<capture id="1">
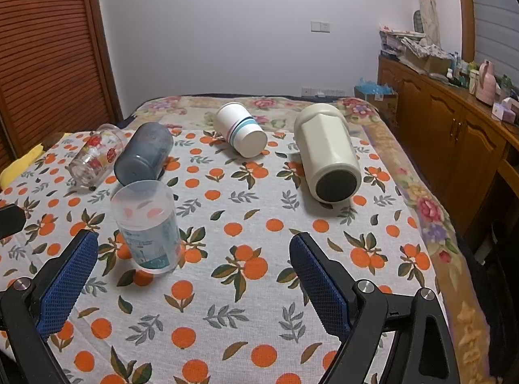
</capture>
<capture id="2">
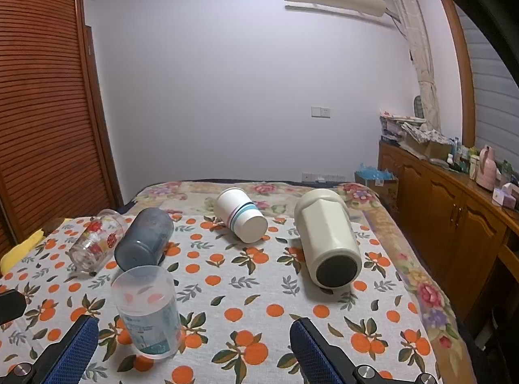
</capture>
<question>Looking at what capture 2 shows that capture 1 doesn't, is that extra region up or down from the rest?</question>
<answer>up</answer>
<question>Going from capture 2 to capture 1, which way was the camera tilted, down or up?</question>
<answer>down</answer>
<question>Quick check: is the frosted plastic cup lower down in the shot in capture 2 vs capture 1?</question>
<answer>yes</answer>
